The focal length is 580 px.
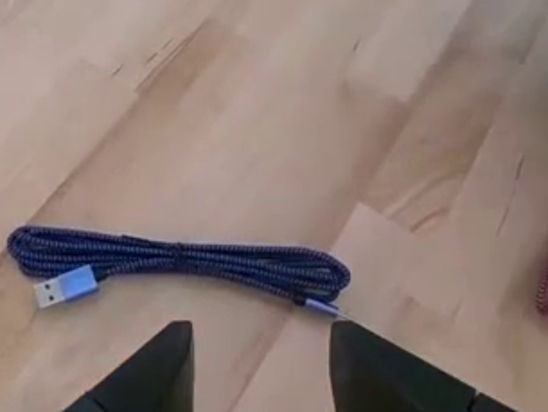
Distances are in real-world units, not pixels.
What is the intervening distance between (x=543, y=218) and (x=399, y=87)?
11.6 cm

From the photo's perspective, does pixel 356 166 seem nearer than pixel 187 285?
No

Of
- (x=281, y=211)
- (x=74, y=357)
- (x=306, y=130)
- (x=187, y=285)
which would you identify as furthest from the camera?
(x=306, y=130)

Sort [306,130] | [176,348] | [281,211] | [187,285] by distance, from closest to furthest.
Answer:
[176,348] → [187,285] → [281,211] → [306,130]

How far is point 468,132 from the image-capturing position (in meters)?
0.38

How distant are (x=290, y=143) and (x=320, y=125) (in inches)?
0.93

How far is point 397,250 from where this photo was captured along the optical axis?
0.33 m

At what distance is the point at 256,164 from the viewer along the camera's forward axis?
0.33 metres

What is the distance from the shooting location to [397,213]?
338mm

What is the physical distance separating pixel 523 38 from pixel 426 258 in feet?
0.62

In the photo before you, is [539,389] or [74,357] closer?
[74,357]

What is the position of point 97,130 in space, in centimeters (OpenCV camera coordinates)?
(-10.0, -4.3, 32.3)

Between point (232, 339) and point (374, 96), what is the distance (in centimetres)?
17.9

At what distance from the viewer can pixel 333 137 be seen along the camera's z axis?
35.3 centimetres

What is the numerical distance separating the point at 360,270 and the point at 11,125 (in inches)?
8.17

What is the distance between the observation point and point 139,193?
1.020 ft

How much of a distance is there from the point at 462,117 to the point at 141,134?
19.9 centimetres

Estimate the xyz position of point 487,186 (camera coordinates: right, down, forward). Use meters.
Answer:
(0.125, -0.011, 0.359)

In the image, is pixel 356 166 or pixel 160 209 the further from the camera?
pixel 356 166

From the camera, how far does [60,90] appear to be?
0.33m

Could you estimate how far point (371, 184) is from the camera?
13.53 inches

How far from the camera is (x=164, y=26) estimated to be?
0.37m

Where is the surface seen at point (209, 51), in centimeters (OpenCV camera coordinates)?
(-4.1, -9.5, 36.5)
